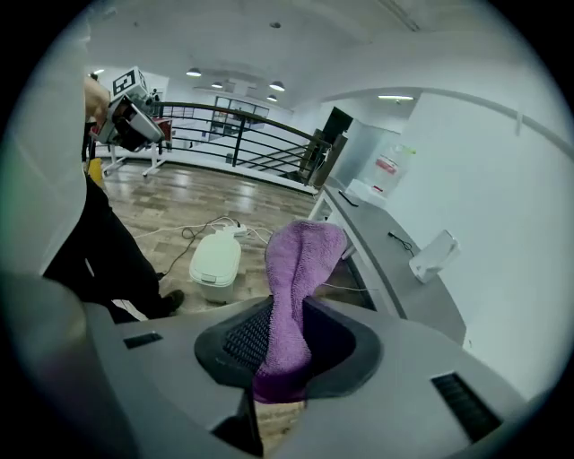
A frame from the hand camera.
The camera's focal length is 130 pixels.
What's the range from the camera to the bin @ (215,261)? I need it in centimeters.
56.4
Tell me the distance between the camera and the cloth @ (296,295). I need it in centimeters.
10.1
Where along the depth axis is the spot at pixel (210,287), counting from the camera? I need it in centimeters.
56.8
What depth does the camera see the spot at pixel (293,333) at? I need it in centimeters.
9.7
